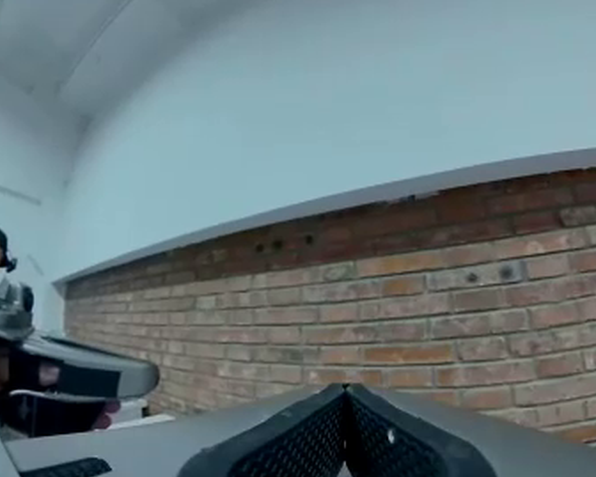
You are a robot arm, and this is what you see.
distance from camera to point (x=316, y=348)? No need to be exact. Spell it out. Seventy-two centimetres.
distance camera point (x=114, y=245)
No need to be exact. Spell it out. One hundred twenty-seven centimetres.
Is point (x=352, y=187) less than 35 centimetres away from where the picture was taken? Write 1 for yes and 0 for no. 0
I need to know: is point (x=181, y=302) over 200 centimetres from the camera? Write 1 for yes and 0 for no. 0
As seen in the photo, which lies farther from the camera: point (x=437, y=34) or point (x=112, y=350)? Point (x=112, y=350).
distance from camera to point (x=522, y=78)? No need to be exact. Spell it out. Forty-seven centimetres.
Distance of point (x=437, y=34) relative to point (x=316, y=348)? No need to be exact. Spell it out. One hundred one centimetres.
